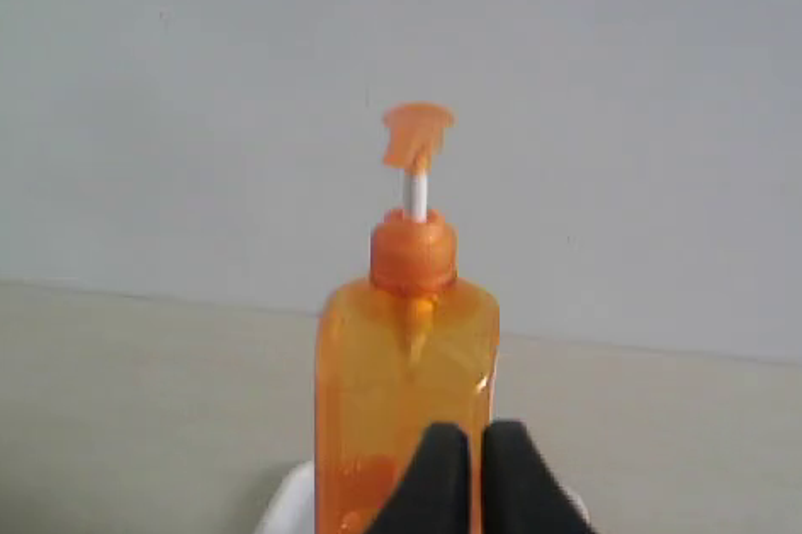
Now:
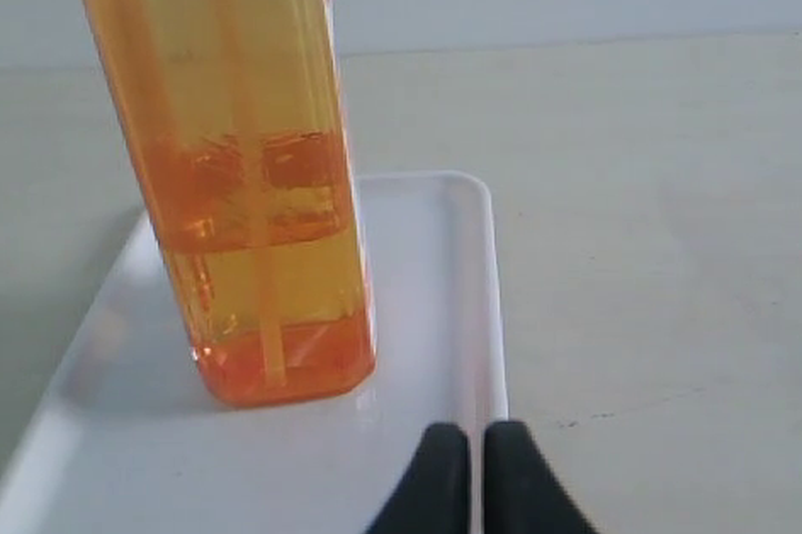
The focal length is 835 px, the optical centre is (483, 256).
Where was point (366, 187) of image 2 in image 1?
hidden
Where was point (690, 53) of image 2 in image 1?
[783, 374]
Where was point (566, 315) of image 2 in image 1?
out of view
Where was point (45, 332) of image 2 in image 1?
out of view
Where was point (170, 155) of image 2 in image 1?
[344, 498]
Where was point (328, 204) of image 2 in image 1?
out of view
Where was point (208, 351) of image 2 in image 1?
out of view
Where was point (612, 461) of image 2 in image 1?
out of view
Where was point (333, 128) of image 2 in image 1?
hidden
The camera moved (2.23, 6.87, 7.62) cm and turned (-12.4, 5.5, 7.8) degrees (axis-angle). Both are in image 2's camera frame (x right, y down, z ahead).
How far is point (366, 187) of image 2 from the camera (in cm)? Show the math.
In image 1: hidden, so can't triangulate
Depth by eye ≈ 49.4 cm
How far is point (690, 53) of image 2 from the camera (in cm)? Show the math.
In image 1: (783, 374)
Lens distortion: small
Corrected for the turn = (783, 374) rotated by (12.4, -5.5, -7.8) degrees = (695, 157)
Parallax in y = 157 - 53 = 104 px
Pixels from centre = 157 - 256 = -99 px
Depth = (focal length * move down - pixels from centre * move ahead) / parallax = (835 * 6.87 - (-99) * 7.62) / 104 = (5736.45 - (-754.38)) / 104 = 6490.83 / 104 = 62.4 cm
